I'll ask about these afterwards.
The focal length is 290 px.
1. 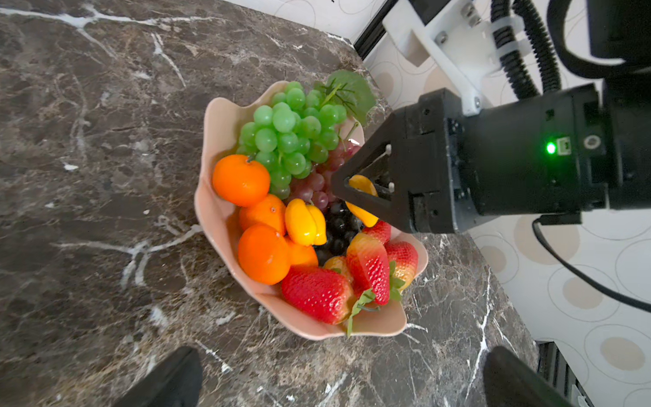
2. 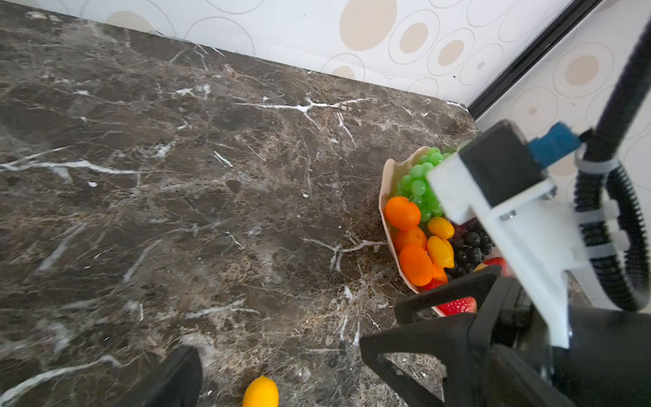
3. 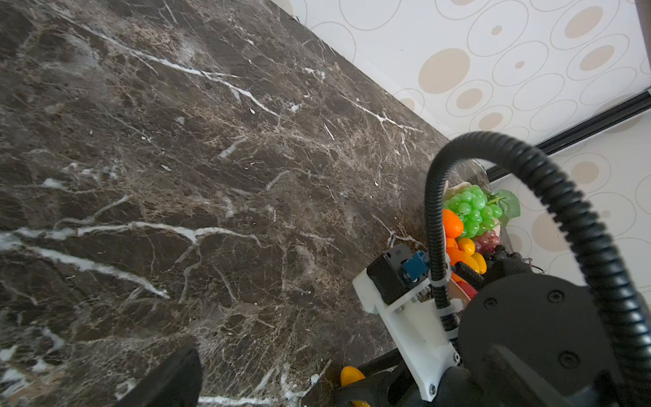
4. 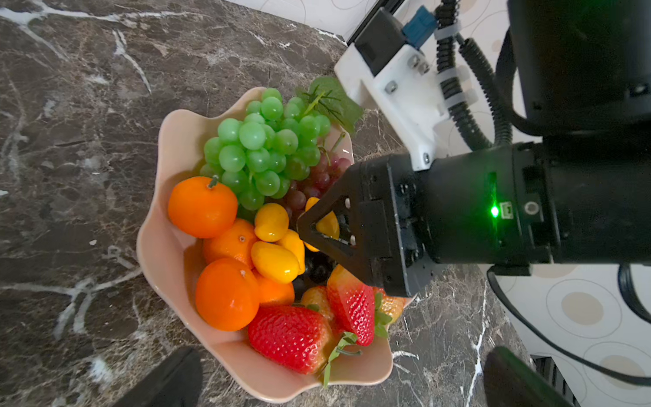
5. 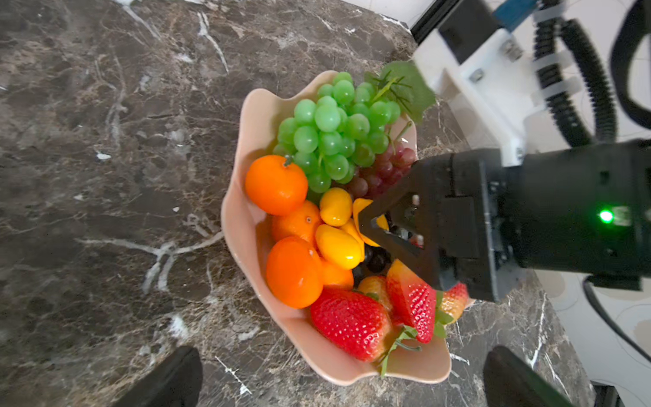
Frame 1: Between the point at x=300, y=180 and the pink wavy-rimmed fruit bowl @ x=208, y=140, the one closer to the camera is the pink wavy-rimmed fruit bowl @ x=208, y=140.
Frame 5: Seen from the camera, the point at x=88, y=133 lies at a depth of 0.21 metres.
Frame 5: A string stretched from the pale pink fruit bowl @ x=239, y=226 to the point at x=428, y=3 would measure 0.61 metres.
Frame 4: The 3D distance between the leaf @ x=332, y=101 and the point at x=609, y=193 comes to 0.23 metres.
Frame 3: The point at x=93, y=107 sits 0.23 metres from the camera.
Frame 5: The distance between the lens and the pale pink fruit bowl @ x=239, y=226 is 0.18 metres.
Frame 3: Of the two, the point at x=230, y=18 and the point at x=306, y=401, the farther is the point at x=230, y=18.
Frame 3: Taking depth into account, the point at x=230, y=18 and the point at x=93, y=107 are 0.21 metres apart.
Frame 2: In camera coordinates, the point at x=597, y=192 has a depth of 0.12 metres.
